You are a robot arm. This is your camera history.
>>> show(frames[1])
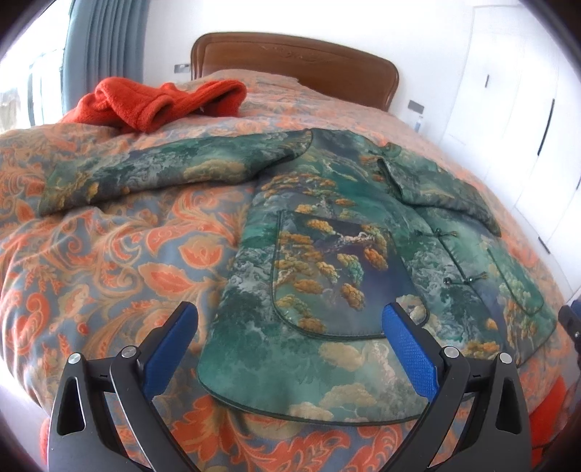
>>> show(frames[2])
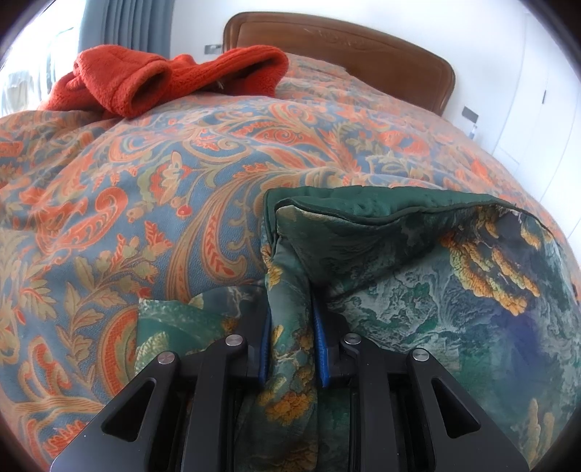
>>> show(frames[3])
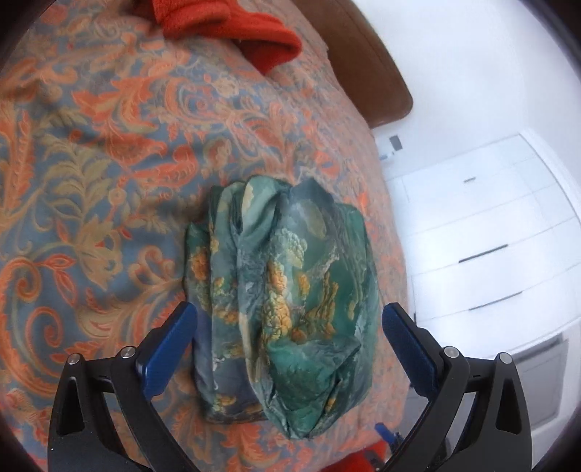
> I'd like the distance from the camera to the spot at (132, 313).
Its depth is about 123 mm.
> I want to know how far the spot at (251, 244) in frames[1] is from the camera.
The spot at (251, 244) in frames[1] sits about 207 mm away.
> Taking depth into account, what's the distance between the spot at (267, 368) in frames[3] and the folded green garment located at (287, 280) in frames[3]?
About 62 mm apart.
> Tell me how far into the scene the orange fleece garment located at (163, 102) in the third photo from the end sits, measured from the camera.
Roughly 402 mm.
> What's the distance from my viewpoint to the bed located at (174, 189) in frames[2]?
I'd say 122 mm.
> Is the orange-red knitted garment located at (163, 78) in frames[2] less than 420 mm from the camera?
Yes.
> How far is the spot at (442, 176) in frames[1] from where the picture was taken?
435 mm, roughly.
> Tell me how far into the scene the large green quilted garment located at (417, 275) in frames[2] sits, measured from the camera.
About 108 mm from the camera.
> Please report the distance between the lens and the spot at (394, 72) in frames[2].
About 1109 mm.
